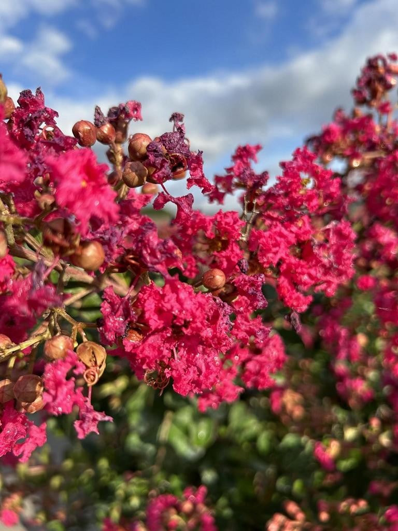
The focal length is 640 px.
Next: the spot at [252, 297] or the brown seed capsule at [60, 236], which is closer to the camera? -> the brown seed capsule at [60, 236]
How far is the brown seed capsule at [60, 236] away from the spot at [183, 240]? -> 6 cm
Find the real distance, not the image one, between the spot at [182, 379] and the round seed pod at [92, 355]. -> 3 cm
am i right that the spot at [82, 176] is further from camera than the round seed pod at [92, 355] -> nope
